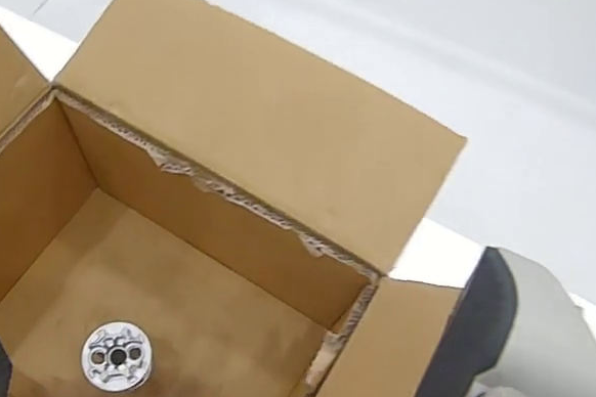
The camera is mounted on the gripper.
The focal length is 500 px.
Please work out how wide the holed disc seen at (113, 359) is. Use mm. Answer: About 58 mm across.
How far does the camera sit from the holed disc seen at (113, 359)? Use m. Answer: 0.415 m, roughly.
